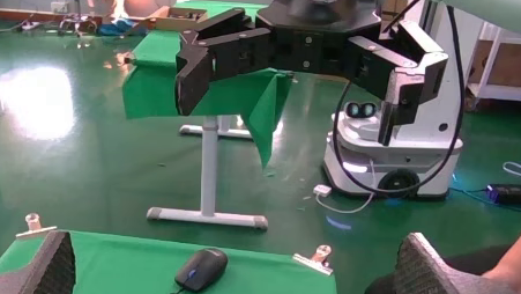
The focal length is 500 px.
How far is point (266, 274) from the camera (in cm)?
86.4
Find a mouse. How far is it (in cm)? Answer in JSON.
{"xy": [201, 271], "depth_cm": 83.2}
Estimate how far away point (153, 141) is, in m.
2.892
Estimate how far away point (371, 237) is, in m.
2.132
